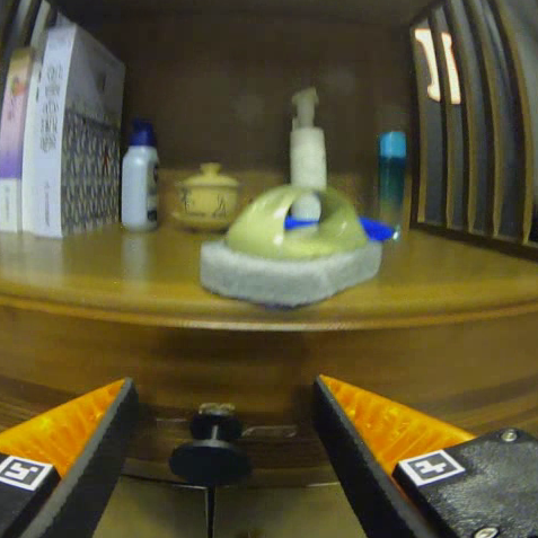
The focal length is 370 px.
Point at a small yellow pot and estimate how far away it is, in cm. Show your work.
Pixel: (208, 188)
Edge pixels: (178, 192), (238, 201)
Size in the image = sqrt((238 - 178)^2 + (201 - 192)^2) = 61 px
Physical size ≈ 6.8 cm
Distance = focal length * physical size / size in the image = 370 * 6.8 / 61 = 41.2 cm
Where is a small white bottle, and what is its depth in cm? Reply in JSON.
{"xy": [143, 160], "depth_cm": 39.2}
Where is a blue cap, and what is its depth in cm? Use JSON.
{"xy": [394, 138], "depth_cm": 41.1}
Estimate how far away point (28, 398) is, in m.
0.159
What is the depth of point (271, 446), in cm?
15.3
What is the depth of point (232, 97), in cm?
51.0
